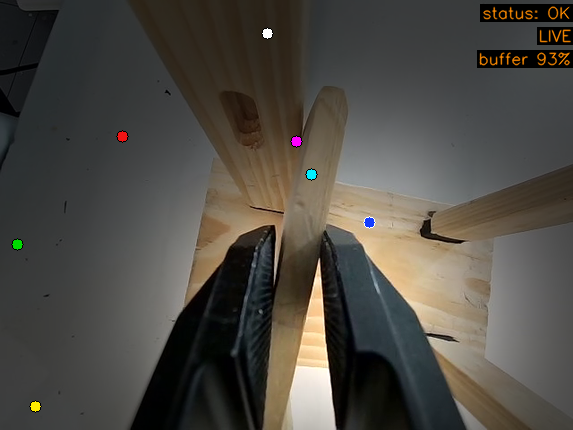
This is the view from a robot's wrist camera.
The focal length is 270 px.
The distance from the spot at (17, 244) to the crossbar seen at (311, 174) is 233mm.
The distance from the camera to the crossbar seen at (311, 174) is 93mm.
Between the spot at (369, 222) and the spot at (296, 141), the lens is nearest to the spot at (296, 141).
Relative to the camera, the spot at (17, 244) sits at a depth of 196mm.
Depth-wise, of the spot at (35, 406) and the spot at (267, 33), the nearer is the spot at (267, 33).
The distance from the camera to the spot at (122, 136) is 217mm.
